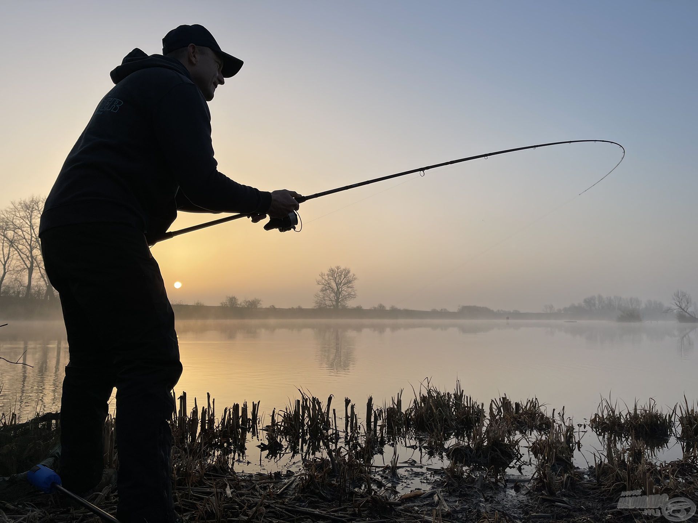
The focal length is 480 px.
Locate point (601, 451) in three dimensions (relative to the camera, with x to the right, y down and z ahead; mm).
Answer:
(2486, 1874, 4719)

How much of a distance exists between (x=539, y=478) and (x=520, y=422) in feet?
8.84

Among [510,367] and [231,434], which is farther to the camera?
[510,367]

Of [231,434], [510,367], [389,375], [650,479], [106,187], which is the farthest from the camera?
[510,367]

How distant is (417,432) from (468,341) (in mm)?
20425

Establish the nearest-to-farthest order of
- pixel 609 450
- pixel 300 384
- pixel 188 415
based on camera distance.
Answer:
pixel 609 450 → pixel 188 415 → pixel 300 384

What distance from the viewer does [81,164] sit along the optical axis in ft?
7.10

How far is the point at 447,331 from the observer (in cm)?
4084

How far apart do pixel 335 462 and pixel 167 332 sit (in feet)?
6.59

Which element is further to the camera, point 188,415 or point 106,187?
point 188,415

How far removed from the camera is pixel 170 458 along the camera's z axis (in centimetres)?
210

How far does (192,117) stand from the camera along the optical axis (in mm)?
2258

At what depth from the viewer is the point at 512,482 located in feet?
12.2

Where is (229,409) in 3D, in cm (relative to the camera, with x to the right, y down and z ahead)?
(-137, 170, 548)

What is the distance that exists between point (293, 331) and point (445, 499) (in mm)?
32877

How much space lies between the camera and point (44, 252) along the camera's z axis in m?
2.25

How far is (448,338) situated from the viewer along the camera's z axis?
1115 inches

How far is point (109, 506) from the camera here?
269 cm

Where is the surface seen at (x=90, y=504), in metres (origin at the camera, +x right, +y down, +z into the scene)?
(-1.22, 1.14, 2.25)

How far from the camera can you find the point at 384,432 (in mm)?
5586

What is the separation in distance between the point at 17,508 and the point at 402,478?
2.57 m

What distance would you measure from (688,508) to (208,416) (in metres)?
4.23

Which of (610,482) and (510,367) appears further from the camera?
(510,367)
